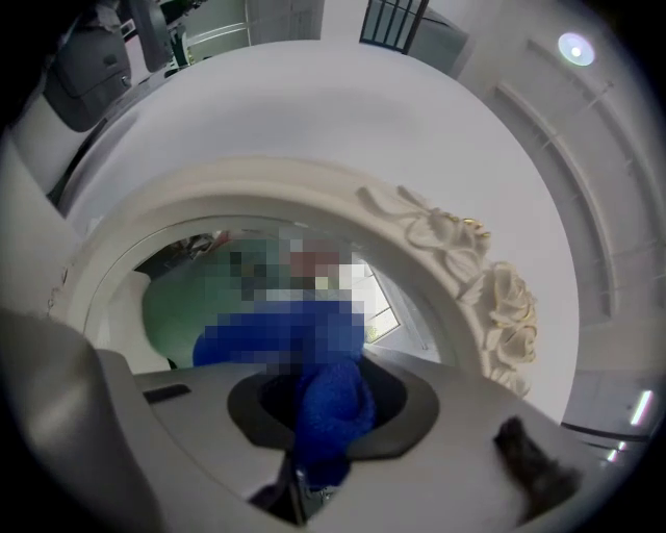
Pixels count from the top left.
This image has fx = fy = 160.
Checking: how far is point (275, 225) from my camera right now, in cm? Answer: 13.3
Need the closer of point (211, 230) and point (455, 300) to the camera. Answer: point (455, 300)
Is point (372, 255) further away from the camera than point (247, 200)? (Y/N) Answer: Y.
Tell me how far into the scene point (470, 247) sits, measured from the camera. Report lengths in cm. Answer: 9.4
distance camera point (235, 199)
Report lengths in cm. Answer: 10.4
